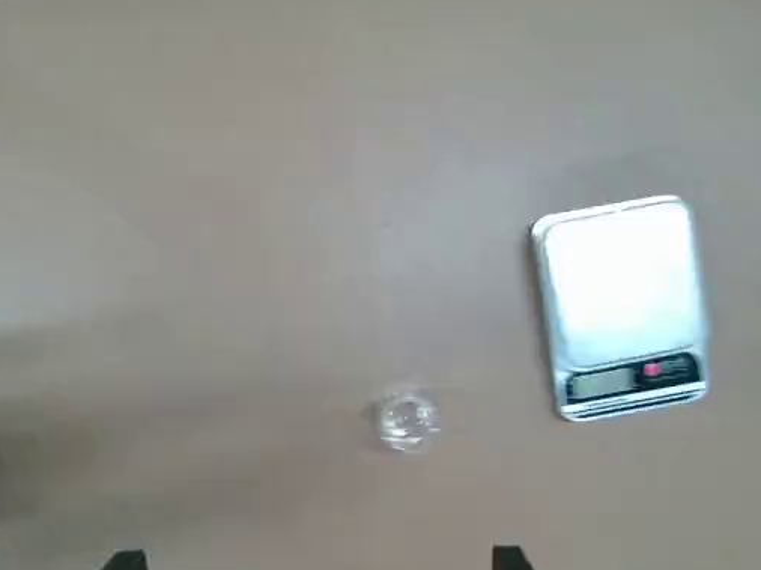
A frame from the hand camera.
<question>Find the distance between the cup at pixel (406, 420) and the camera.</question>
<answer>Maybe 58.4 cm.</answer>
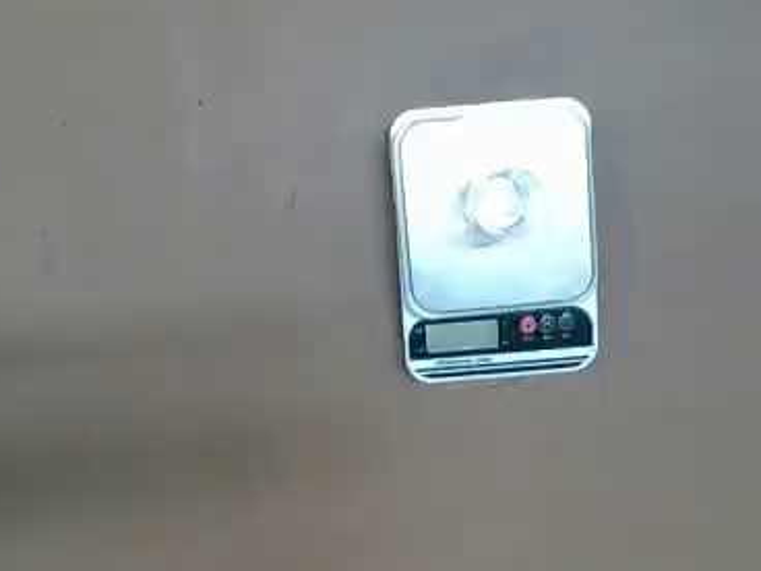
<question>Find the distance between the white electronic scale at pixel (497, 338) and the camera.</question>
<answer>Maybe 60.8 cm.</answer>
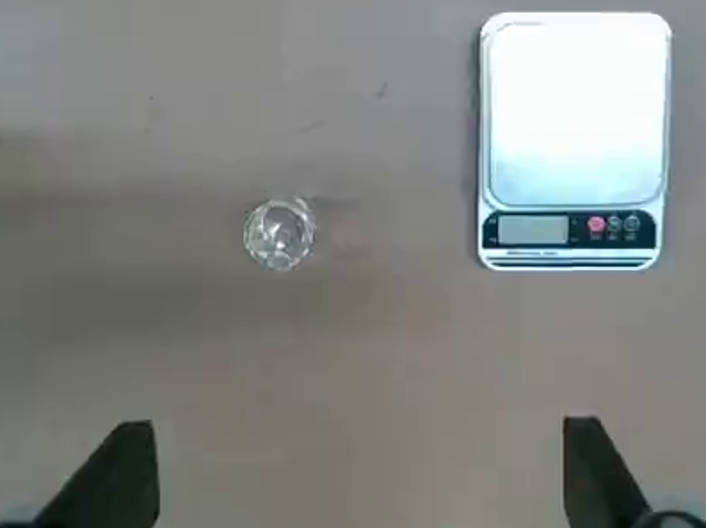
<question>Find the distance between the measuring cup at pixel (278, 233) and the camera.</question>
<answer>Maybe 56.9 cm.</answer>
